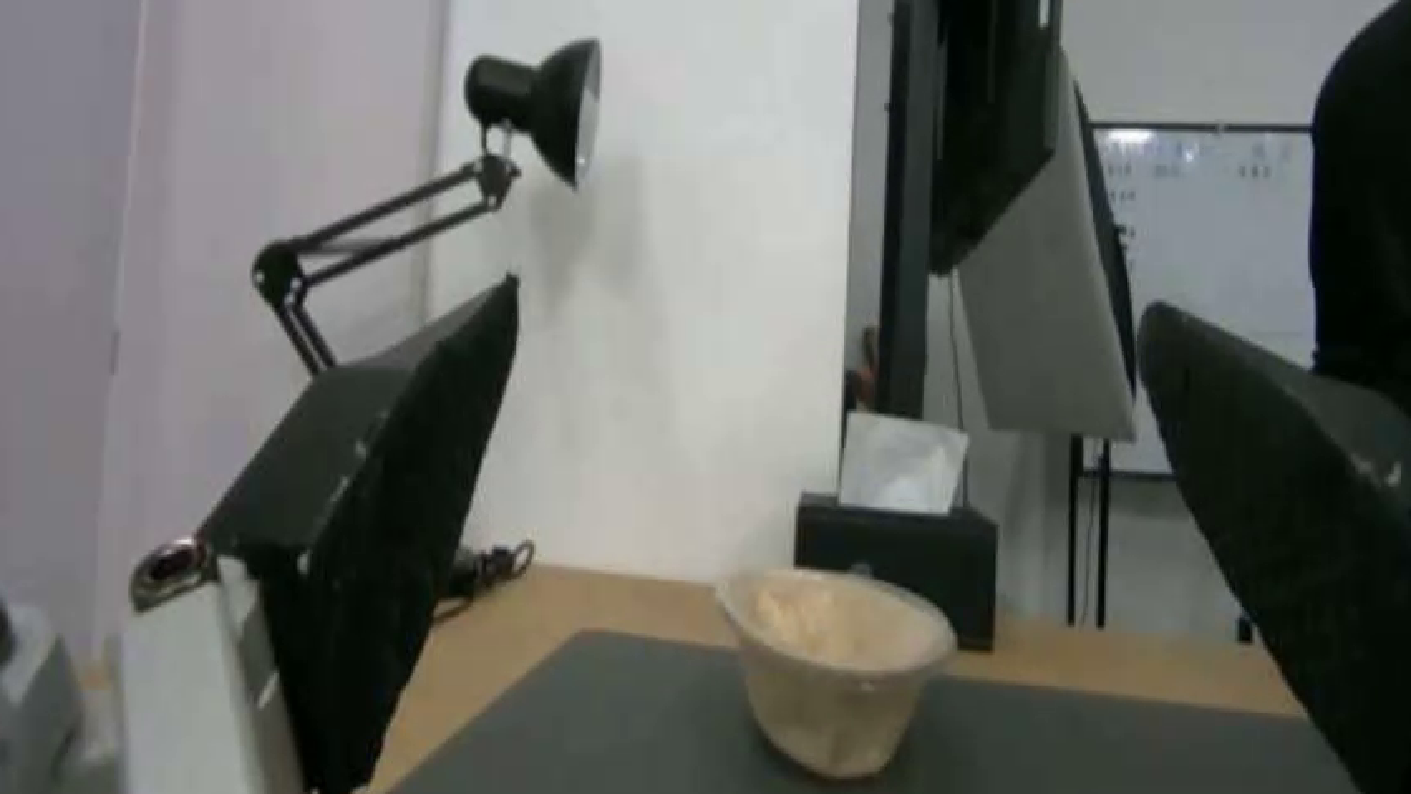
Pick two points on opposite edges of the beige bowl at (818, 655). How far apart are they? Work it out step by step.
Real size ≈ 14.3 cm
Edges: (718, 597), (913, 711)
Size in pixels = √((913 − 718)² + (711 − 597)²) = 226 px
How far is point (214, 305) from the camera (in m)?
1.02
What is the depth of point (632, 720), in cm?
55.9
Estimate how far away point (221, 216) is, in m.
1.02
